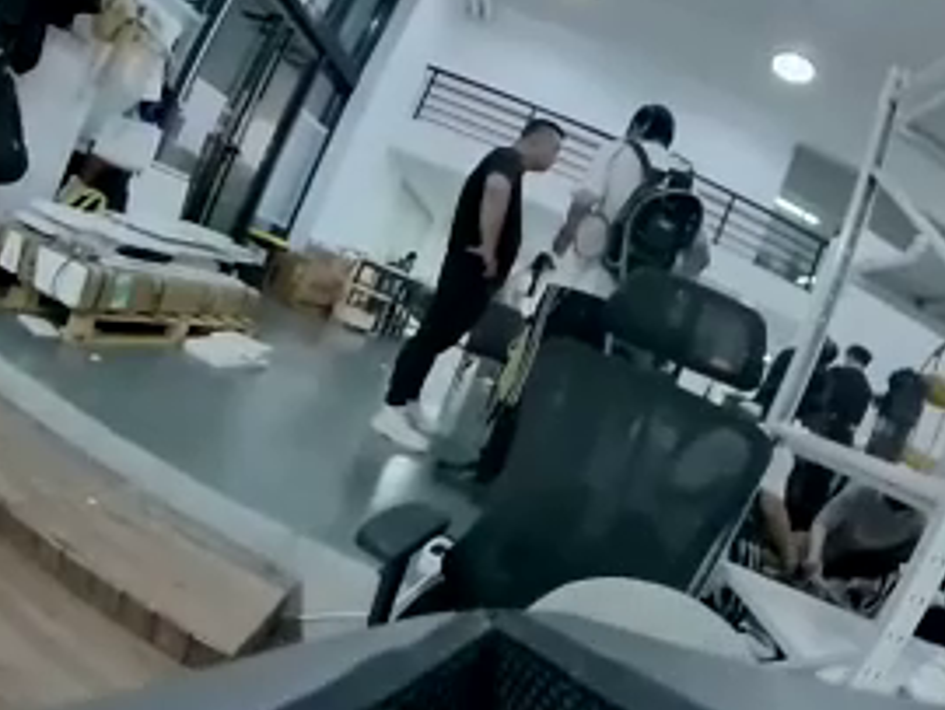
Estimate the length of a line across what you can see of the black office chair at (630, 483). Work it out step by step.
True size ≈ 46.3 cm
Edges: (519, 427), (728, 533)
Size in the image = √((728 − 519)² + (533 − 427)²) = 234 px
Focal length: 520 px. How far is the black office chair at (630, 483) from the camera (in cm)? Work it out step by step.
Distance from the camera = focal length × true size ÷ size in the image = 520 × 46.3 ÷ 234 = 102.9 cm
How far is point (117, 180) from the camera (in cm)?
251.1
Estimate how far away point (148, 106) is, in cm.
249.8
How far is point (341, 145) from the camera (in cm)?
561.2
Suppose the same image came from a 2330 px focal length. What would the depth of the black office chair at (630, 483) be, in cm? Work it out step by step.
Distance from the camera = focal length × true size ÷ size in the image = 2330 × 46.3 ÷ 234 = 461.0 cm
